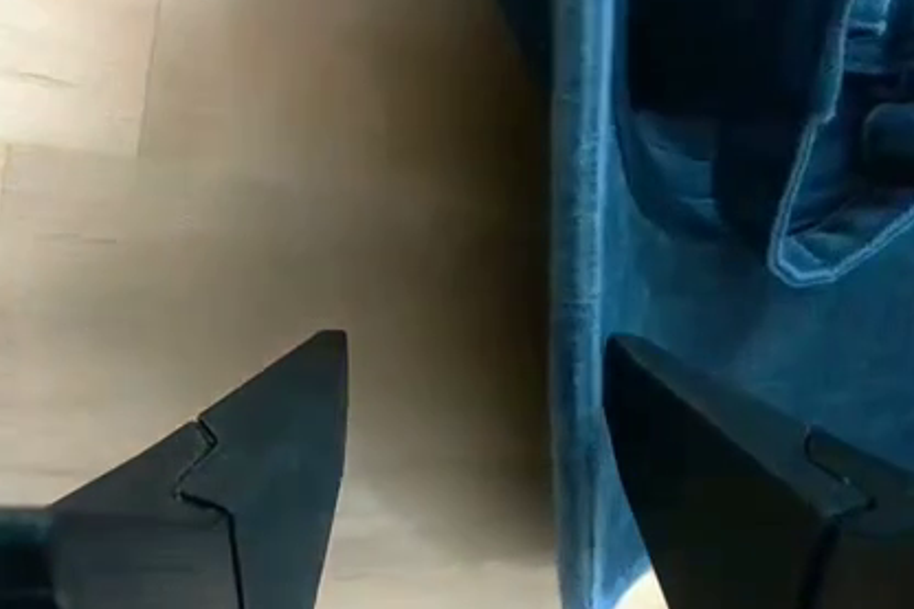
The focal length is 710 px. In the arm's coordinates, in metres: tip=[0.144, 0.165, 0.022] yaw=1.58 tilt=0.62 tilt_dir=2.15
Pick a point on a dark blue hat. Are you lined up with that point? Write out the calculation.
Dark blue hat: pixel (576, 284)
Where the gripper would land if lowered straight down: (424, 355)
Error right in the picture ~ -0.006 m (measured in the arm's xy plane; from this camera angle, the point appears right of the landing spot)
Error up in the picture ~ 0.015 m
Picture right, in the arm's axes = (cos(yaw), sin(yaw)) = (cos(1.58), sin(1.58)) = (-0.009, 1.000)
Picture up, in the arm's axes = (-sin(yaw), cos(yaw)) = (-1.000, -0.009)
Move = error right * picture right + error up * picture up = -0.006 * (-0.009, 1.000) + 0.015 * (-1.000, -0.009) = (-0.015, -0.006) m
Target = tip + move = (0.144, 0.165) + (-0.015, -0.006) = (0.129, 0.159) m
Distance to move = sqrt((-0.015)**2 + (-0.006)**2) = 0.016 m
Lined up (within 0.02 m)? 0.016 < 0.02, so yes
